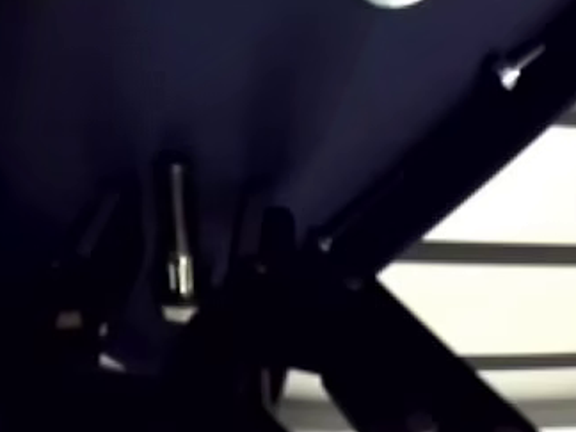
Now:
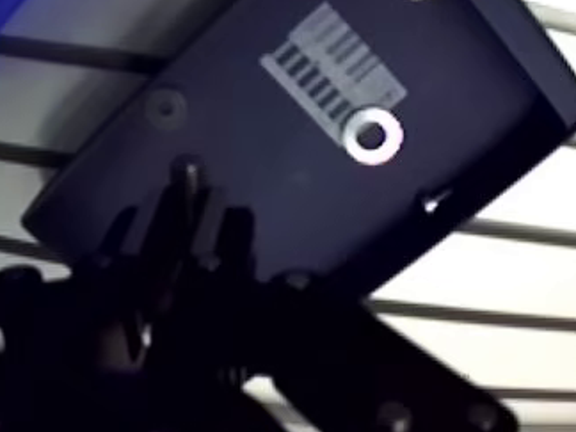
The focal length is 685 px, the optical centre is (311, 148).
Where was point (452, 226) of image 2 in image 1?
[549, 116]
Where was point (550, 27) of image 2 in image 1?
out of view
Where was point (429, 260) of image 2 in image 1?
[508, 172]
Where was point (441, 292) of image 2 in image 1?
[527, 222]
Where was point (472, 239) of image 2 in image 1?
[572, 133]
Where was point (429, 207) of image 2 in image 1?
[506, 79]
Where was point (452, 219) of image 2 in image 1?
[548, 103]
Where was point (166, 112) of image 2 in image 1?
out of view
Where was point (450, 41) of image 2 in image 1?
out of view
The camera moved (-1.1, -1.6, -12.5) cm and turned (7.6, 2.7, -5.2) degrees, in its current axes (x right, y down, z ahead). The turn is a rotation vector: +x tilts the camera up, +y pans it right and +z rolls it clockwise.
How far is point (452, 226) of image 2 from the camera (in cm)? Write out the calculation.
Same point in image 1: (549, 116)
Lens distortion: too large to triangulate
Depth ≈ 27.2 cm
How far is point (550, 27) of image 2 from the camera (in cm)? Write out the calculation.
Same point in image 1: out of view, so can't triangulate
Depth ≈ 27.6 cm
